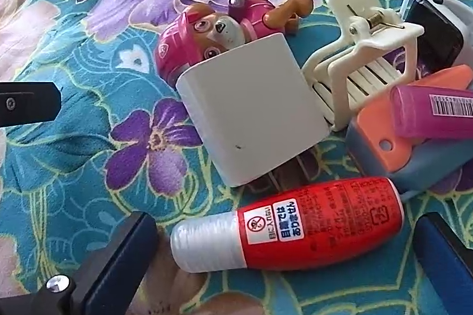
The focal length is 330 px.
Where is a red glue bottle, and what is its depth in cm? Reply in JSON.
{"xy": [311, 230], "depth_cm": 9.4}
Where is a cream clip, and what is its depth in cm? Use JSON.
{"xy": [365, 57], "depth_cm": 11.7}
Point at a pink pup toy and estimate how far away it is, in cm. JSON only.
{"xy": [205, 35], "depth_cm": 12.1}
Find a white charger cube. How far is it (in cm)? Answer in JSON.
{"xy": [247, 110], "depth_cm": 10.4}
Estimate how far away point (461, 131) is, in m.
0.106
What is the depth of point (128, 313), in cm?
9.1
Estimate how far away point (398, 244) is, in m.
0.106
